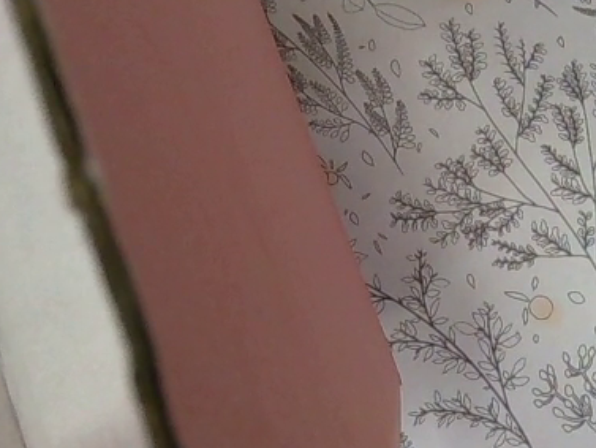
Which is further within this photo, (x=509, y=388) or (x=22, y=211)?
(x=22, y=211)

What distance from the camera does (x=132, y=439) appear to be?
0.225 metres

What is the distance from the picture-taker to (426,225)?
0.232m

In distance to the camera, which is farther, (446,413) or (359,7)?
(359,7)

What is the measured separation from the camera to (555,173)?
0.741 feet

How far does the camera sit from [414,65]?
0.239 metres

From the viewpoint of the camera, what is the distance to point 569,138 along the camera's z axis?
0.226m

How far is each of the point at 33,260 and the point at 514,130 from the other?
0.610 ft

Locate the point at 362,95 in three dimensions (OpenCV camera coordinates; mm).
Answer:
(26, -49, 241)

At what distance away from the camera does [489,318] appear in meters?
0.224

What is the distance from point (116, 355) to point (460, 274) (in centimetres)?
13.0

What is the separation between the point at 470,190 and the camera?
23.1 cm

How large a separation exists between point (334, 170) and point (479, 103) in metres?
0.062

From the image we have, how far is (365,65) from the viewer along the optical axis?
0.242 meters

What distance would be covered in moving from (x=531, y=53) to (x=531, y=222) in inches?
2.58

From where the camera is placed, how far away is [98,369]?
23.0 cm

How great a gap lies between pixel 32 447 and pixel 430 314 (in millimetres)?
154

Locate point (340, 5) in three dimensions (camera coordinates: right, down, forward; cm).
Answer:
(1.7, -8.5, 24.7)

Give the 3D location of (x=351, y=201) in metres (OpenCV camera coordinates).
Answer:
(0.021, -0.008, 0.238)

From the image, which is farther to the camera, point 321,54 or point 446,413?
point 321,54
